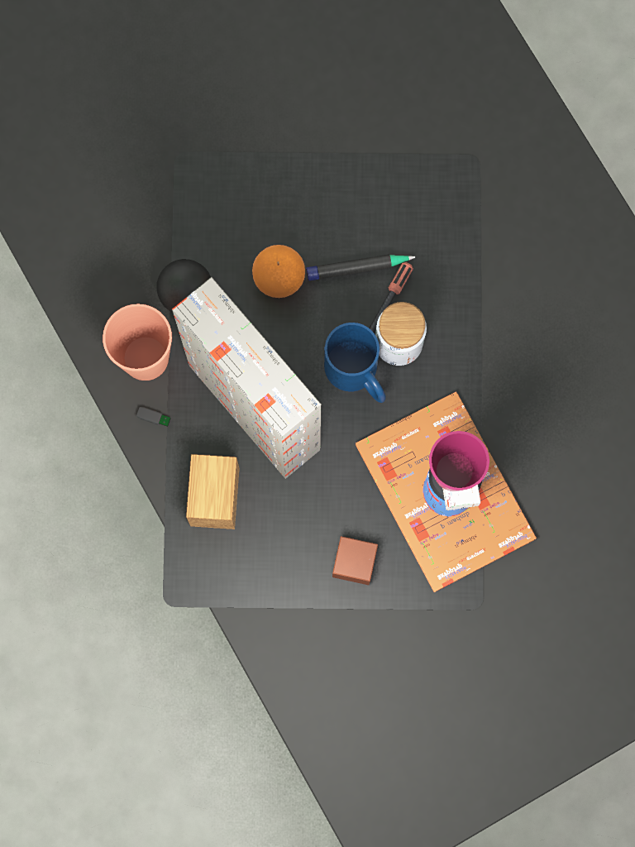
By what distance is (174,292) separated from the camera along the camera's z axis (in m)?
2.330

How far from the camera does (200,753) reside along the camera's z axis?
3185mm

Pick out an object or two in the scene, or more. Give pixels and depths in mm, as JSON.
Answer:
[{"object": "cup", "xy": [138, 341], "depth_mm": 2384}]

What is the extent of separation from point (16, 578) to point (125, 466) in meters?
0.276

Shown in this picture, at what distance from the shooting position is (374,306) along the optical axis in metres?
2.397

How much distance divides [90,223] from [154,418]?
28.0cm

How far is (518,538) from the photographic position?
2327 mm

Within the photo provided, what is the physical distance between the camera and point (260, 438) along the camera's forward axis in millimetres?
2271

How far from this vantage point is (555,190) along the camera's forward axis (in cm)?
242.9

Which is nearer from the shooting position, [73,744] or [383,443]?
[383,443]

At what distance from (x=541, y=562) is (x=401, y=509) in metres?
0.191

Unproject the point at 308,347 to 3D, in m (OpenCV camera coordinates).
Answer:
(-0.011, -0.099, 2.386)

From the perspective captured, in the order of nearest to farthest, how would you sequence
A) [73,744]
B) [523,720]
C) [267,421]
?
[267,421] < [523,720] < [73,744]

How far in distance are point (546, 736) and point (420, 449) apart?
39.6 centimetres

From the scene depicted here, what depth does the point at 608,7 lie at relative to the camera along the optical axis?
3453 mm

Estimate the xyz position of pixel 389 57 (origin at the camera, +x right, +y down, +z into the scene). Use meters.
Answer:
(0.098, -0.495, 2.464)

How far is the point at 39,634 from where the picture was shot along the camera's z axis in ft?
10.578
